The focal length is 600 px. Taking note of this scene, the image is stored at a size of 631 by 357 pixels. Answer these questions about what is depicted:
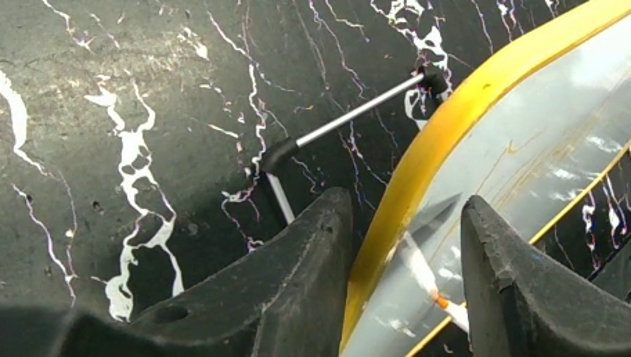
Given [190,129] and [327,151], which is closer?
[190,129]

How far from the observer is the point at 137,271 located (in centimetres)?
31.0

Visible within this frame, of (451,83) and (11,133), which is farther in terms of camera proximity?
(451,83)

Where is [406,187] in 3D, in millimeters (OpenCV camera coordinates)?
(18, 2, 113)

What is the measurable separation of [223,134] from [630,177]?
0.414 metres

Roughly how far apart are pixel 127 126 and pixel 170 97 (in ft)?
0.087

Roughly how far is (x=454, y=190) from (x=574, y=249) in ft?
1.331

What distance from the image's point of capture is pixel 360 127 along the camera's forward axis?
385mm

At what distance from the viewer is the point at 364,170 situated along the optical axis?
1.263 feet

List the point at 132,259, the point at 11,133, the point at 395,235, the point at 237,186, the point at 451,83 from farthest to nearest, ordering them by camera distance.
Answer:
1. the point at 451,83
2. the point at 237,186
3. the point at 132,259
4. the point at 11,133
5. the point at 395,235

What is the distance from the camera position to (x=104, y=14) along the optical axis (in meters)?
0.307

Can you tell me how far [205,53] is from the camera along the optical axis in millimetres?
333

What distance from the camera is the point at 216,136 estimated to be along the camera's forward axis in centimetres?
33.5

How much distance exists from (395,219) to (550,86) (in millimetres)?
52

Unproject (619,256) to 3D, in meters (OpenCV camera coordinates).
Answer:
(0.281, 0.074, 0.523)

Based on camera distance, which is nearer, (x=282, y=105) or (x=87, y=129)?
(x=87, y=129)

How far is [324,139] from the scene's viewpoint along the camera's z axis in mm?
371

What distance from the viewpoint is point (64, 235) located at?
0.966ft

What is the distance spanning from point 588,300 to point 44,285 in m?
0.264

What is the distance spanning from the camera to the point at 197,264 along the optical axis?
326 mm

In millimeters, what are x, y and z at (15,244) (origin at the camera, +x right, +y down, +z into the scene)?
(-127, 27, 284)

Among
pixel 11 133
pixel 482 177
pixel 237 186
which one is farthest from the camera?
pixel 237 186
